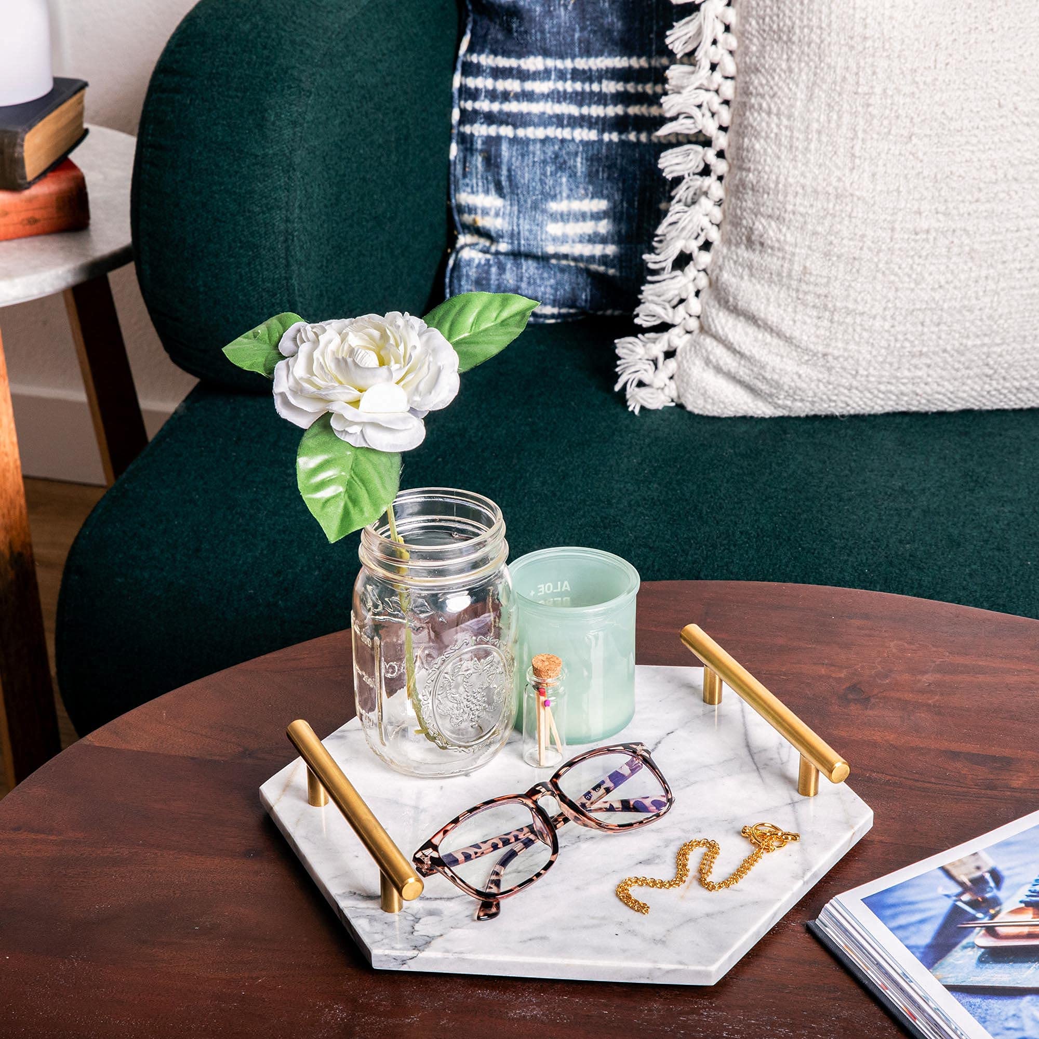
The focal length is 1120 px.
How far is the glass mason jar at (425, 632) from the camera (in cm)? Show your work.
Edges: (434, 488), (434, 777)
Actual span ≈ 14.9 cm
Apparent span = 777 − 488 = 289 px
Distance = focal length × actual span / apparent span = 1120 × 14.9 / 289 = 57.7 cm
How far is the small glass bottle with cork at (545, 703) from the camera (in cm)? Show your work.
Edges: (545, 653), (542, 767)
Actual span ≈ 6.0 cm
Apparent span = √((545 − 542)² + (767 − 653)²) = 114 px
Distance = focal length × actual span / apparent span = 1120 × 6.0 / 114 = 58.9 cm
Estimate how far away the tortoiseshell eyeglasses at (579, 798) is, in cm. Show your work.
Edges: (423, 876), (644, 744)
Actual span ≈ 12.7 cm
Apparent span = √((644 − 423)² + (876 − 744)²) = 257 px
Distance = focal length × actual span / apparent span = 1120 × 12.7 / 257 = 55.3 cm
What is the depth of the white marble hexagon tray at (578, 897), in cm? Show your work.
Edges: (266, 808), (871, 808)
Actual span ≈ 28.7 cm
Apparent span = 871 − 266 = 605 px
Distance = focal length × actual span / apparent span = 1120 × 28.7 / 605 = 53.1 cm
